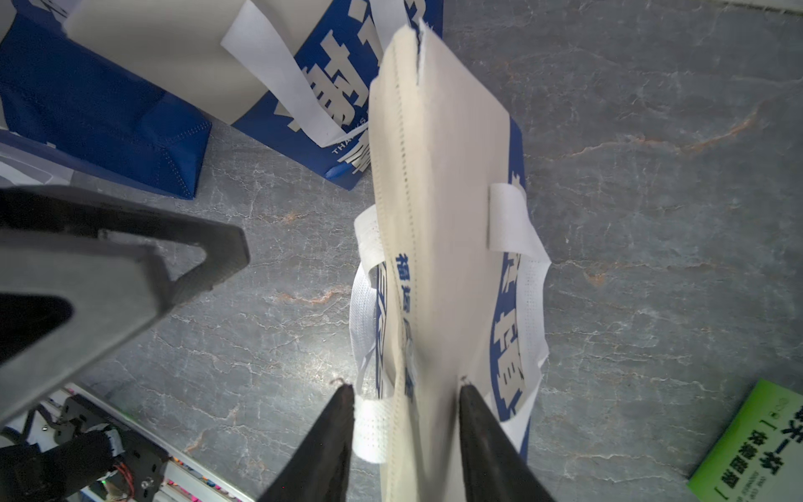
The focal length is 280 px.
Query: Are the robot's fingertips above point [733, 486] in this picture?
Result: yes
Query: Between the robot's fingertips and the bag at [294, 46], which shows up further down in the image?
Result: the robot's fingertips
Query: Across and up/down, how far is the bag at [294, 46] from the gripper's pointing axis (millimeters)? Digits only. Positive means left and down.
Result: [69, -112]
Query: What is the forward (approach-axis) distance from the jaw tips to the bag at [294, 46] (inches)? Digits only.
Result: 5.6
